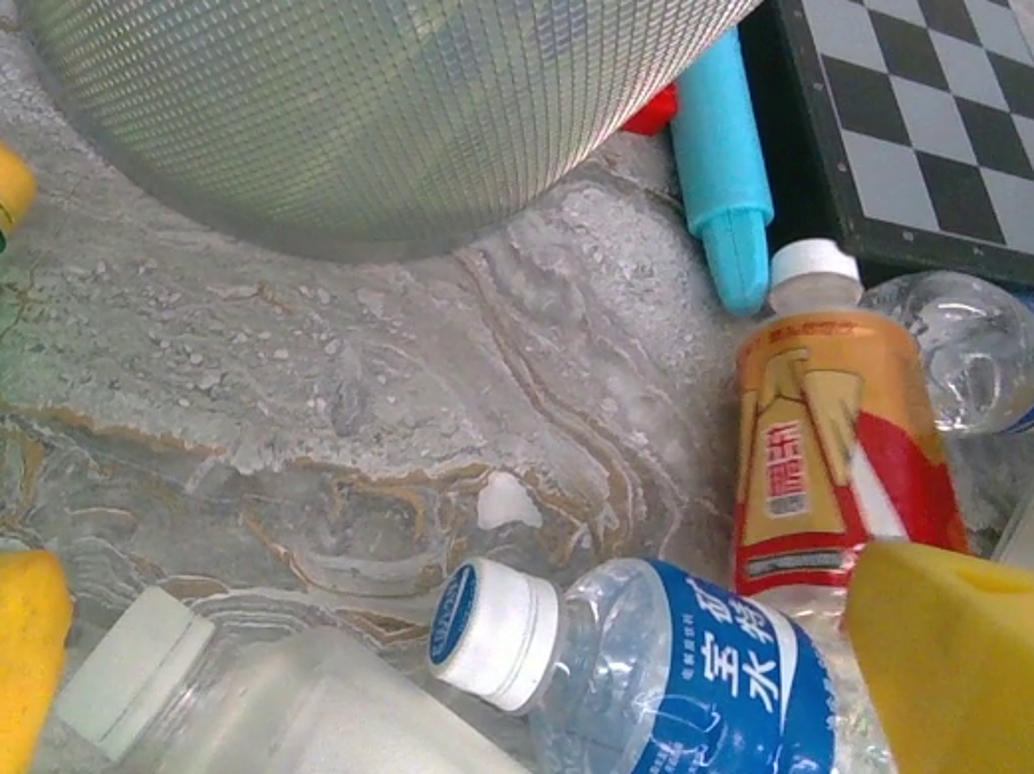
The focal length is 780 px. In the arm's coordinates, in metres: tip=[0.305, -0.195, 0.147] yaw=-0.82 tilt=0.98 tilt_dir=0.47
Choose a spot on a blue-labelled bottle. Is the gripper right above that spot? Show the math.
Blue-labelled bottle: at (673, 655)
Going straight down, the gripper lands at: (263, 649)
Offset right in the image ≈ 0.081 m
Offset up in the image ≈ -0.002 m
Image right, in the arm's axes = (cos(yaw), sin(yaw)) = (cos(-0.82), sin(-0.82)) = (0.682, -0.731)
Image up, in the arm's axes = (-sin(yaw), cos(yaw)) = (0.731, 0.682)
Move = offset right × image right + offset up × image up = 0.081 × (0.682, -0.731) + (-0.002) × (0.731, 0.682) = (0.054, -0.061) m
Goal = tip + move = (0.305, -0.195) + (0.054, -0.061) = (0.359, -0.256) m
Distance to move = √(0.054² + (-0.061)²) = 0.081 m
Lined up (within 0.02 m)? 0.081 ≥ 0.02, so no
